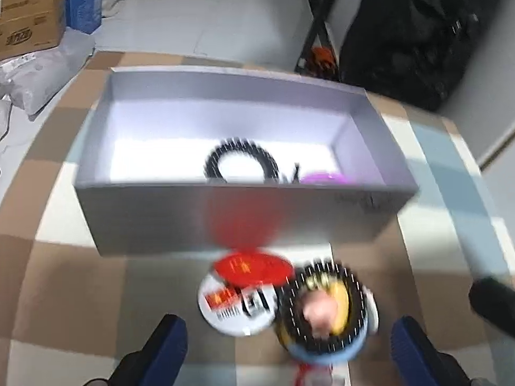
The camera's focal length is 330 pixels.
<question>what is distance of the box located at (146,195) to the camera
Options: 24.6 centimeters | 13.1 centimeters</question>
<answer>13.1 centimeters</answer>
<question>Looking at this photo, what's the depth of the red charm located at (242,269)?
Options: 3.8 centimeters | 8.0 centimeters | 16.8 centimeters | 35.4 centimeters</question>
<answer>16.8 centimeters</answer>
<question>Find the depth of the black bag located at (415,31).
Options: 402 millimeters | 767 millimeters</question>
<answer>402 millimeters</answer>
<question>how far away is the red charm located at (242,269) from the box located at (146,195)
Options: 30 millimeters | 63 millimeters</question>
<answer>63 millimeters</answer>
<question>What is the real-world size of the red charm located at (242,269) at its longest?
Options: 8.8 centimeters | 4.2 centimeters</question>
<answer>4.2 centimeters</answer>
